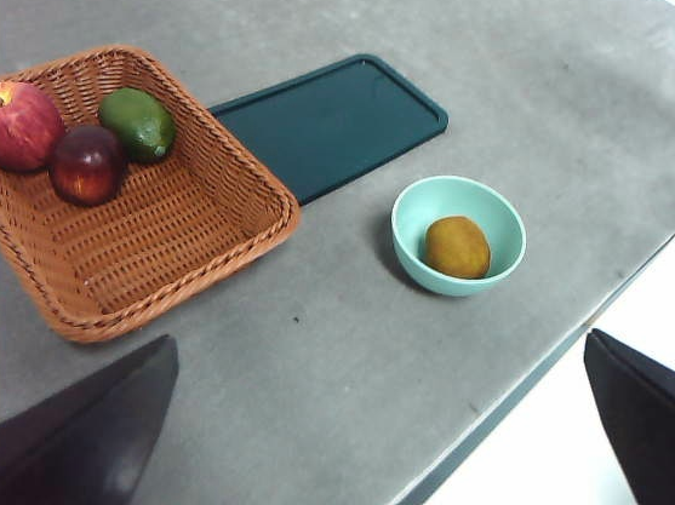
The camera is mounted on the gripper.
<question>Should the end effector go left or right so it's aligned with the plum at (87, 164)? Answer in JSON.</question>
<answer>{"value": "left"}</answer>
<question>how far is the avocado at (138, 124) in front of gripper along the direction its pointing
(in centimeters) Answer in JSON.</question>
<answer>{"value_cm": 38.4}</answer>
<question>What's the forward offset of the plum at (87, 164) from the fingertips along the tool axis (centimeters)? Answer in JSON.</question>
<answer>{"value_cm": 33.1}</answer>
